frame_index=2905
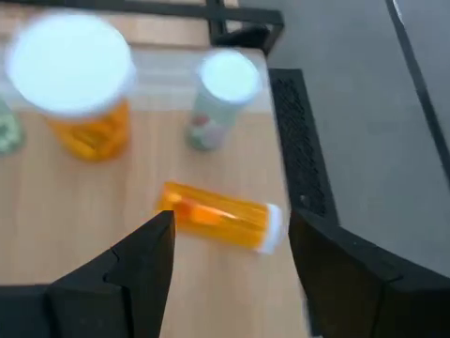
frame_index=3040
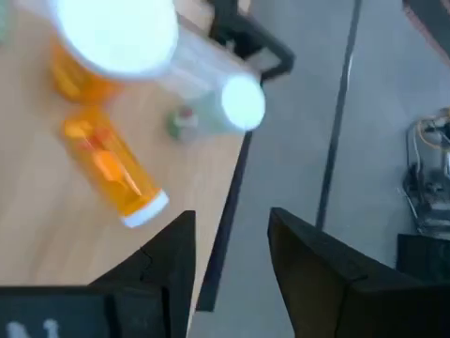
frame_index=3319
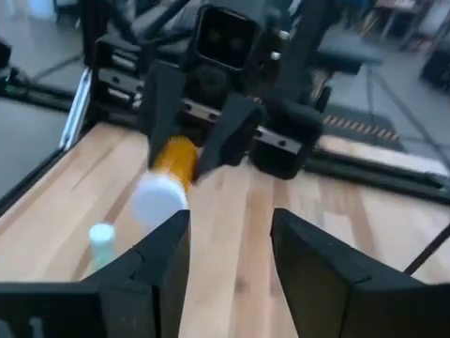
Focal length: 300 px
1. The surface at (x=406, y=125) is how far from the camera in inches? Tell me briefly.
Close to 124 in.
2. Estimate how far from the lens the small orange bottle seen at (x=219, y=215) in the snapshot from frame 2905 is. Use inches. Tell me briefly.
Close to 7 in.
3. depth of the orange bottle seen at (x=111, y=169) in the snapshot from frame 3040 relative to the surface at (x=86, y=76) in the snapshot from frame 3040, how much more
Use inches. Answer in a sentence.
It's 1 in deeper.
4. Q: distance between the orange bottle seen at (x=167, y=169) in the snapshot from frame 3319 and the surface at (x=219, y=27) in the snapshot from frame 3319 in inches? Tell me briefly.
Around 5 in, point to point.
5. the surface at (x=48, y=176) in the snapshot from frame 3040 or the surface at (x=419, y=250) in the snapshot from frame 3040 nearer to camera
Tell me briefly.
The surface at (x=48, y=176) in the snapshot from frame 3040.
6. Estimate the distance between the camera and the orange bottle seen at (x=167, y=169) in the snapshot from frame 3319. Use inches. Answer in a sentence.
That's 6 in.
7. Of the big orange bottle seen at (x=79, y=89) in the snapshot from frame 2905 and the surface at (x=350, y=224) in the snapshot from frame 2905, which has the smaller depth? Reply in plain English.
The big orange bottle seen at (x=79, y=89) in the snapshot from frame 2905.
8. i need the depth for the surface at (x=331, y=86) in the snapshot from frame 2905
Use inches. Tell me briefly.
57 in.
